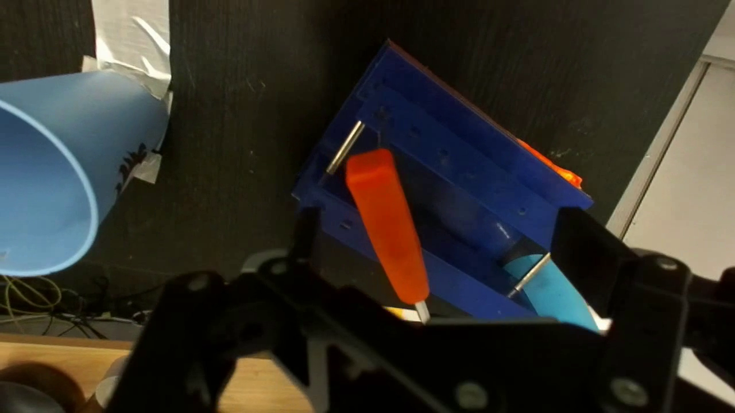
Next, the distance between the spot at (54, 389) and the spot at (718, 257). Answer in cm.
171.9 cm
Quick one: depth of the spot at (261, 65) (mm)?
285 mm
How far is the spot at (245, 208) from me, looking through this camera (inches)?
13.1 in
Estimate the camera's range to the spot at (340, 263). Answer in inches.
14.3 in
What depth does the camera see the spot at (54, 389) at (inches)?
28.7 in
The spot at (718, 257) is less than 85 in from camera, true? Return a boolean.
True
